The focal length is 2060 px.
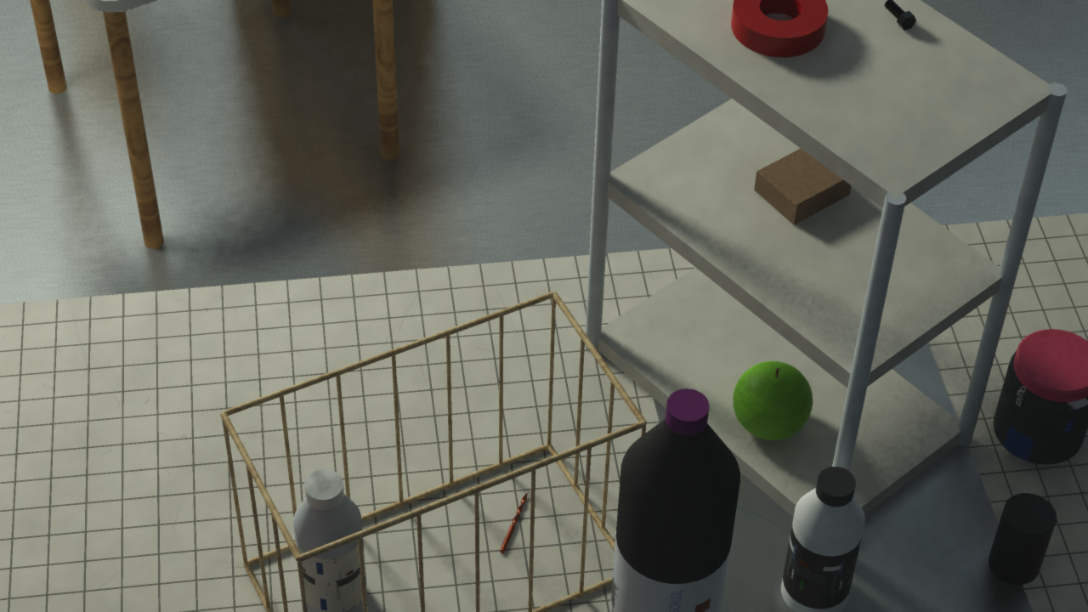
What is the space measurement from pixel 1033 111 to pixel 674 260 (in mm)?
523

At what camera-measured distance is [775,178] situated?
5.609ft

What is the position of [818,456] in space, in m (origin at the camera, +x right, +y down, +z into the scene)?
(0.239, 0.131, 1.795)

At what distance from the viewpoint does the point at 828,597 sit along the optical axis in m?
1.678

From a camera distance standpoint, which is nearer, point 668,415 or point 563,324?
point 668,415

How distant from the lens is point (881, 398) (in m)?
1.841

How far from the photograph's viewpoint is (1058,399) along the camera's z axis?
175.0 cm

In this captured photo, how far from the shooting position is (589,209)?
301.6 cm

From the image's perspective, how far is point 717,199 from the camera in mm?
1726

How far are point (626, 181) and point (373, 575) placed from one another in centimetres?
39.4

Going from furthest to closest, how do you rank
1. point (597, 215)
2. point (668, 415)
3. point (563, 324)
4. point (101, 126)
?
point (101, 126) → point (563, 324) → point (597, 215) → point (668, 415)

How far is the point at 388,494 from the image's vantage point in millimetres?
1781

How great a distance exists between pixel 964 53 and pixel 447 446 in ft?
1.887

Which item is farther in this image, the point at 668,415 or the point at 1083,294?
the point at 1083,294

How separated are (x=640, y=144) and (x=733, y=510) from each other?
5.413ft

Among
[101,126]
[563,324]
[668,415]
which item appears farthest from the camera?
[101,126]

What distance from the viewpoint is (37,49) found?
3234 millimetres

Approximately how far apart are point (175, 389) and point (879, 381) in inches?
24.97

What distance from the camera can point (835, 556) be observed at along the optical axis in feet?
5.367

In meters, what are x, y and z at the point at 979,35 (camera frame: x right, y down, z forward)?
(0.698, -0.434, 3.300)

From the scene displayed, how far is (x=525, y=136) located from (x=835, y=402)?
1359 millimetres

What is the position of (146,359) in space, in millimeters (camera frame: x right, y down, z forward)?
(-363, 49, 1880)
